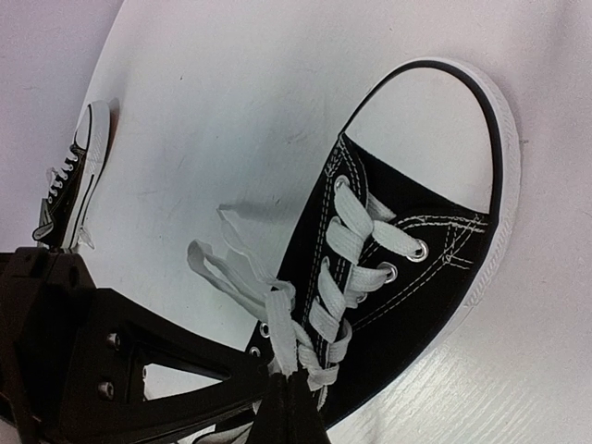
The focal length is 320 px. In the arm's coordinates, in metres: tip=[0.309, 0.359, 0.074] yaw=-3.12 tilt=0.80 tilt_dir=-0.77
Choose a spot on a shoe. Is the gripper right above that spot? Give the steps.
Shoe: at (72, 185)
Spot straight below the gripper: (334, 358)
Offset right in the picture ≈ -0.397 m
Offset up in the picture ≈ 0.124 m
Picture right, in the arm's axes = (cos(yaw), sin(yaw)) = (cos(-3.12), sin(-3.12)) = (-1.000, -0.022)
Picture up, in the arm's axes = (-sin(yaw), cos(yaw)) = (0.022, -1.000)
Move = offset right × picture right + offset up × picture up = -0.397 × (-1.000, -0.022) + 0.124 × (0.022, -1.000) = (0.400, -0.115) m
Target = tip + move = (0.309, 0.359) + (0.400, -0.115) = (0.709, 0.244) m
Length of the move = √(0.400² + (-0.115)²) = 0.416 m
Lined up (within 0.02 m)? 0.416 ≥ 0.02, so no
